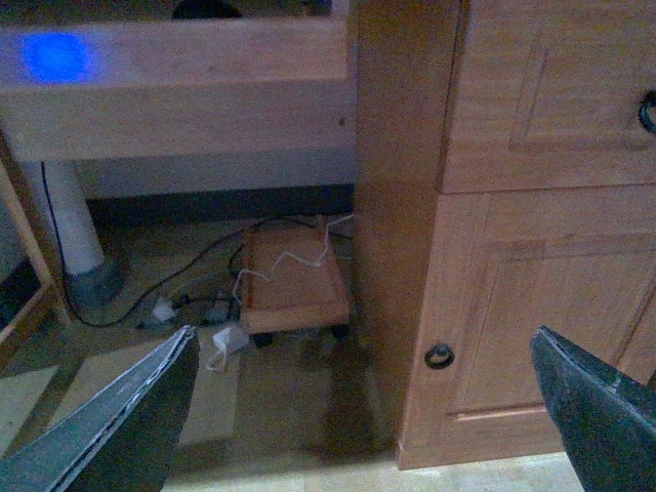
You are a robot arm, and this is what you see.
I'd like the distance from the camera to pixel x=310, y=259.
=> 119.9 cm.
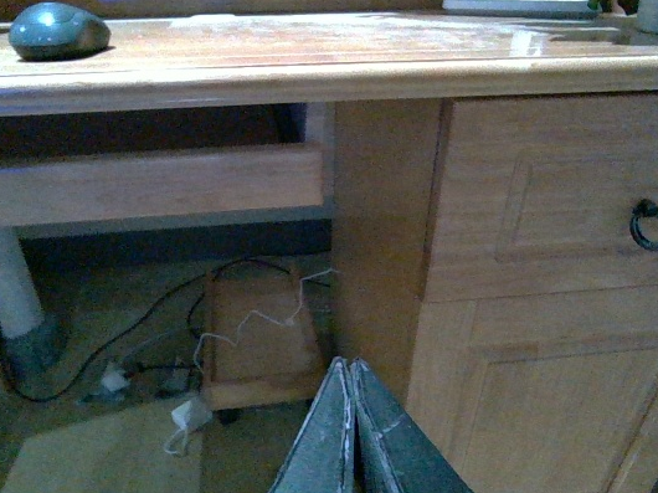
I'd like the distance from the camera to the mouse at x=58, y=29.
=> 37.5 cm.
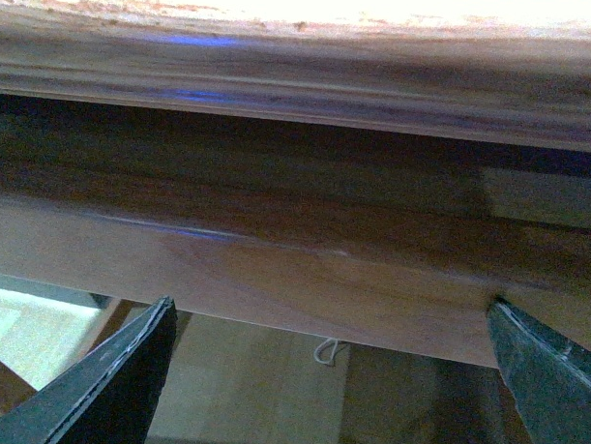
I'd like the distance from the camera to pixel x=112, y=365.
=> 7.3 cm.
